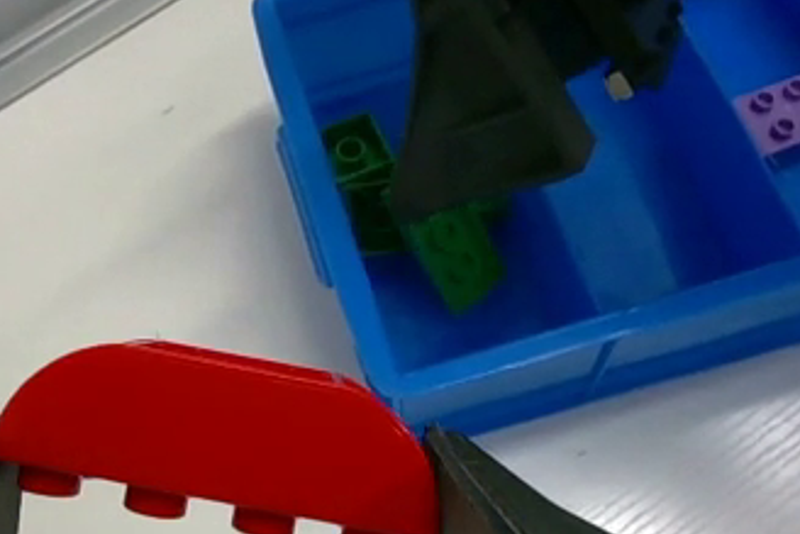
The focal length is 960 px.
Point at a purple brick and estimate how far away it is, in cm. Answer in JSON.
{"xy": [793, 110], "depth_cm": 41.9}
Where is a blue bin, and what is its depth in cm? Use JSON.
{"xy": [696, 254], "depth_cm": 41.8}
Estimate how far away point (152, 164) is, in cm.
48.1
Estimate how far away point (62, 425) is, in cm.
13.1
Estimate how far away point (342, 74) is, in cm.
46.0
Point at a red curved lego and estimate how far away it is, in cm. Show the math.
Position in the image: (169, 420)
Edge pixels: (10, 400), (432, 481)
Apparent size = sqrt((432 - 10)**2 + (481 - 400)**2) = 430 px
Actual size ~ 5.9 cm
Depth = focal length * actual size / apparent size = 960 * 5.9 / 430 = 13.2 cm
